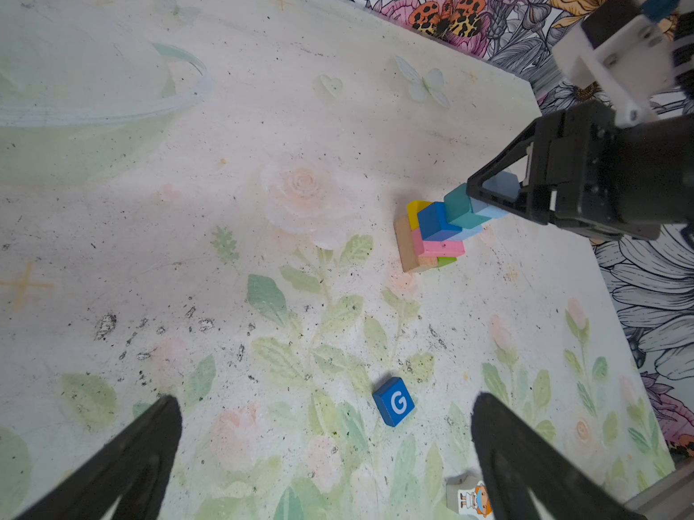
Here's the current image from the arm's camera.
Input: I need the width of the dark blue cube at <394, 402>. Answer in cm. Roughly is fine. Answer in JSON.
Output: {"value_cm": 3}
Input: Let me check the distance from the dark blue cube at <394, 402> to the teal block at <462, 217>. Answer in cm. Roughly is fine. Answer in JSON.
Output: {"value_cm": 18}
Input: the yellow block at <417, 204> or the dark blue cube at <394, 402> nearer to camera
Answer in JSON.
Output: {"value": "dark blue cube"}
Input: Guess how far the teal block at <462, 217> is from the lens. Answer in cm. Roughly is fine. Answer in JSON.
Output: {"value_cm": 29}
